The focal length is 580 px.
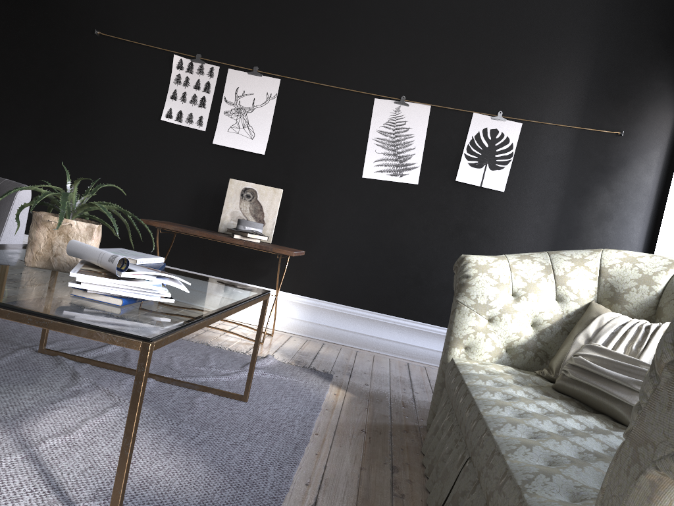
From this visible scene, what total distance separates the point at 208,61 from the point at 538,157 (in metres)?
2.85

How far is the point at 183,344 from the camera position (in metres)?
3.72

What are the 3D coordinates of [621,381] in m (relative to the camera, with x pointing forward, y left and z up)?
(2.11, -1.03, -0.42)

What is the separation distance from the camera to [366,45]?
4.82m

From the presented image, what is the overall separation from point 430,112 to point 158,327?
12.3 ft

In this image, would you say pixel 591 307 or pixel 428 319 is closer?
pixel 591 307

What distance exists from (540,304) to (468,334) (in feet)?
1.28

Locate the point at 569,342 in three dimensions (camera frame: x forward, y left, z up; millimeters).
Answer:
(2671, -1062, -358)

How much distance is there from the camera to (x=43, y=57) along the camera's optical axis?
5055 millimetres

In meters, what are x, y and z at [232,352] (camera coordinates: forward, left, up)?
(3.81, 0.68, -0.57)

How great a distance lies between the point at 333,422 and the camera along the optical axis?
2847 mm

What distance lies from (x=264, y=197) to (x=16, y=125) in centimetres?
238

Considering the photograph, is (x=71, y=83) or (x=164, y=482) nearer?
(x=164, y=482)

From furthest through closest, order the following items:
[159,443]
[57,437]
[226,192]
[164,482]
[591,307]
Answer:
[226,192] → [591,307] → [159,443] → [57,437] → [164,482]

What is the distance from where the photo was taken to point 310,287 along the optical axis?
16.2 feet

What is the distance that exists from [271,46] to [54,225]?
11.0ft

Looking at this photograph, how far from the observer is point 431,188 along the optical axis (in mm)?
4815

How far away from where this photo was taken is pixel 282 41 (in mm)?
4876

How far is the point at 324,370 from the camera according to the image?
387cm

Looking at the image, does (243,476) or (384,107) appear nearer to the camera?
(243,476)

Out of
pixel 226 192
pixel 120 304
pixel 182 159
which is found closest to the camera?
pixel 120 304

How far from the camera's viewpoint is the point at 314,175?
489 cm

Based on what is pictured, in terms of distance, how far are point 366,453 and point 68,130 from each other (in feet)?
13.3
